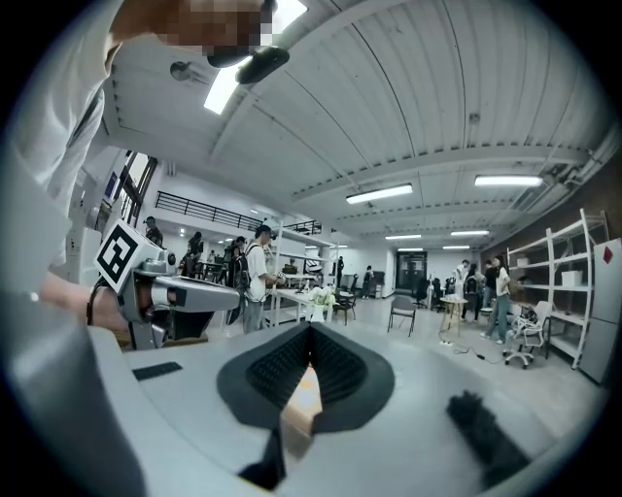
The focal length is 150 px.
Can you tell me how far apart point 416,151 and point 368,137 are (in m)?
0.752

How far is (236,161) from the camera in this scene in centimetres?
214.3

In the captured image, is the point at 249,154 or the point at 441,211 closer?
the point at 249,154

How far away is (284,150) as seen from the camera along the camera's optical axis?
6.371 feet

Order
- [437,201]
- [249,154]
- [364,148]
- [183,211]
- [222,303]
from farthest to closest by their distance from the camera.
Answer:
[183,211], [437,201], [249,154], [364,148], [222,303]

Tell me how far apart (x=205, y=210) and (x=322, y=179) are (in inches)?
201.40

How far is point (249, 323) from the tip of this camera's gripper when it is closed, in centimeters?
172.8

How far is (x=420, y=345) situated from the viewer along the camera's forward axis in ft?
6.184

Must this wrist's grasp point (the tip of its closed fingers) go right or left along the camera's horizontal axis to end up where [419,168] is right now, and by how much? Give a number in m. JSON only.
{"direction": "right", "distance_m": 1.506}

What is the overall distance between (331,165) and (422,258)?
5.023 metres

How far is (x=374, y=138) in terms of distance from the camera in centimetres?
157.3

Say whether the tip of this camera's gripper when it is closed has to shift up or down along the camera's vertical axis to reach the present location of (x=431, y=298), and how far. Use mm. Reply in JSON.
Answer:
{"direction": "down", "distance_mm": 1647}

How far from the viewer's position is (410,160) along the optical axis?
1.736 meters

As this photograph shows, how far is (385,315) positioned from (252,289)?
3.583 m

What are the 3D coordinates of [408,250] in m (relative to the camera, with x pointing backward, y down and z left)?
(-5.215, 0.073, -3.679)

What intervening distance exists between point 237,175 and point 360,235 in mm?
4286

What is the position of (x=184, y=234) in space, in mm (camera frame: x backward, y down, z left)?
(-4432, -563, 5044)

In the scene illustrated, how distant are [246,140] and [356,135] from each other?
153.7 centimetres

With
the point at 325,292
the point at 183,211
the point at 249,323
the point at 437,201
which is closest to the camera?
the point at 325,292

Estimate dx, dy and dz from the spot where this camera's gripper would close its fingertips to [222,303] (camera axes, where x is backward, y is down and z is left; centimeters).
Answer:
(-3.8, 0.9, 10.1)

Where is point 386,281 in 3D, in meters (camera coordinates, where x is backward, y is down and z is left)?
(-5.035, 1.226, -2.612)

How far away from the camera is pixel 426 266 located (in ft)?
15.736

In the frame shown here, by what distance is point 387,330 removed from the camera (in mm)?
2641

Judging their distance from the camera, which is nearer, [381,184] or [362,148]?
[362,148]

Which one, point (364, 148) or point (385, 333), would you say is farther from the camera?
point (385, 333)

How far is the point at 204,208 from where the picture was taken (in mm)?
4893

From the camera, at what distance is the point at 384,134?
1478 mm
